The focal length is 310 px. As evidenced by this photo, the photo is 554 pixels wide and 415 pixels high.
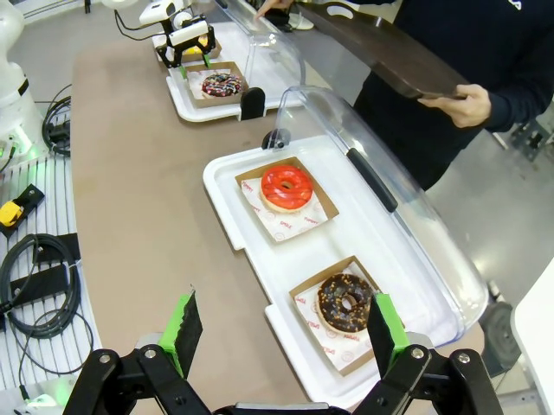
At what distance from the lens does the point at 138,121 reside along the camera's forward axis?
0.610m

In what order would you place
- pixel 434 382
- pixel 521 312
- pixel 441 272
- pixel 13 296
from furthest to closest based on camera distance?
pixel 521 312, pixel 13 296, pixel 441 272, pixel 434 382

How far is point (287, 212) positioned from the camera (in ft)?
1.709

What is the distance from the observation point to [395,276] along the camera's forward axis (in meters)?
0.507

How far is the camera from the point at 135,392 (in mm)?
88

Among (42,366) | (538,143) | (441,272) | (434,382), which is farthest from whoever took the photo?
(538,143)

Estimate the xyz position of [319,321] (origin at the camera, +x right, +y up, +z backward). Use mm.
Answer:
(61, -152, -425)

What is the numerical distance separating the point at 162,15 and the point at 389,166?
0.546 m

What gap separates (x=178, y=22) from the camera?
1.866 feet

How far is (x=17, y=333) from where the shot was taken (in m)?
0.443

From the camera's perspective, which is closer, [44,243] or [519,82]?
[519,82]

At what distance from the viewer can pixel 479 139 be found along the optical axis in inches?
97.87

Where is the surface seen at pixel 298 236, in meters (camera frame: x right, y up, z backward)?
(0.035, -0.037, -0.514)

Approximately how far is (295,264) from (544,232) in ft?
9.050

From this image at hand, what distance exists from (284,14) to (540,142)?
315.8 centimetres

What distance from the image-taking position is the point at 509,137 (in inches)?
105.99

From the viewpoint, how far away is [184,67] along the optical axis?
0.698m

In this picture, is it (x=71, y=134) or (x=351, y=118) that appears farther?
(x=71, y=134)

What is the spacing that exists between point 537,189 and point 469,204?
1.236m

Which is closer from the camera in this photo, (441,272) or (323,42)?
(441,272)

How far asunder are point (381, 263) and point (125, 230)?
0.435m

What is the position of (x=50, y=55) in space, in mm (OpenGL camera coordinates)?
(-2025, 1416, -2015)

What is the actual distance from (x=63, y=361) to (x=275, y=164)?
56.0 centimetres
